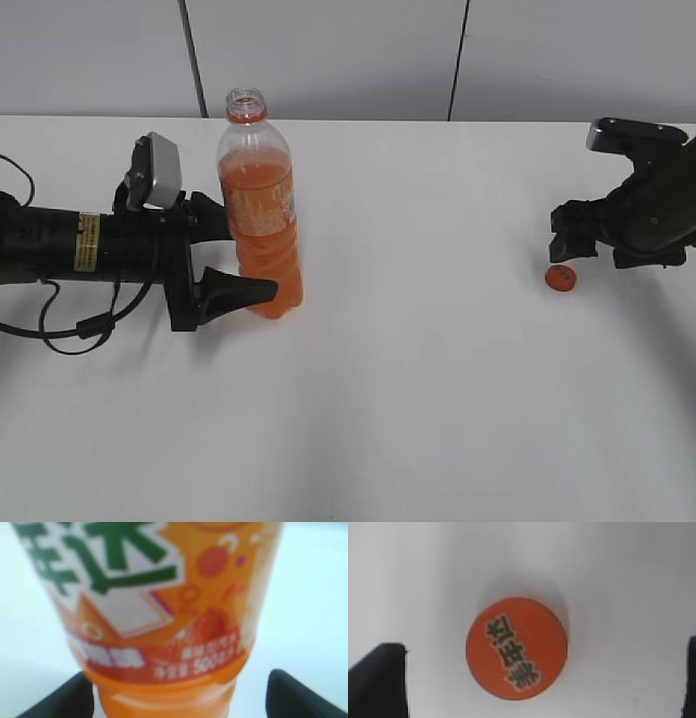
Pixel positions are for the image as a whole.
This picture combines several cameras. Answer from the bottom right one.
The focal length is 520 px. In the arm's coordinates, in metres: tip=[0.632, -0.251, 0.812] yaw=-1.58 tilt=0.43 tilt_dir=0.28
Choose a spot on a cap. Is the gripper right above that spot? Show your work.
Cap: pixel (516, 647)
Where the gripper would land: (557, 662)
Error right in the picture: about -0.011 m
Error up in the picture: about 0.004 m
Picture right, in the arm's axes = (cos(yaw), sin(yaw)) = (cos(-1.58), sin(-1.58)) = (-0.009, -1.000)
Picture up, in the arm's axes = (-sin(yaw), cos(yaw)) = (1.000, -0.009)
Move = error right * picture right + error up * picture up = -0.011 * (-0.009, -1.000) + 0.004 * (1.000, -0.009) = (0.004, 0.011) m
Goal = tip + move = (0.632, -0.251) + (0.004, 0.011) = (0.636, -0.240) m
Distance to move = sqrt(0.004^2 + 0.011^2) = 0.012 m
Lined up (within 0.02 m)? 0.012 < 0.02, so yes
